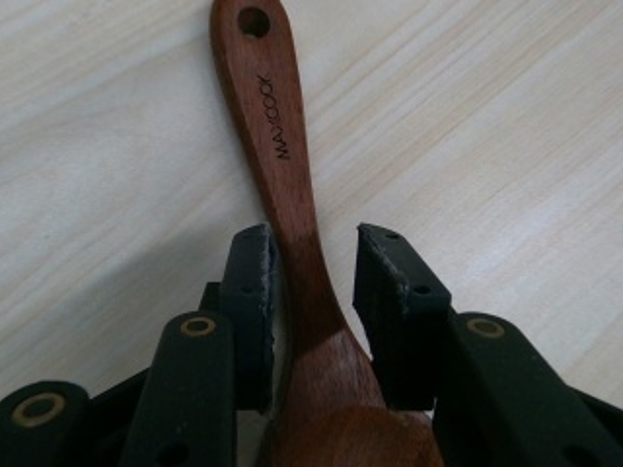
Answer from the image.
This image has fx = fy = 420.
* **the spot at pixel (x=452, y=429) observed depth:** 72 mm
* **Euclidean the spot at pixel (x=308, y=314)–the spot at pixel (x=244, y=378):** 28 mm
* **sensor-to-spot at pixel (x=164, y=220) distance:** 120 mm
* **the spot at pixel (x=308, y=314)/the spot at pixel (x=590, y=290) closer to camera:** the spot at pixel (x=308, y=314)
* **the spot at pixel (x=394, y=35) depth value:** 141 mm
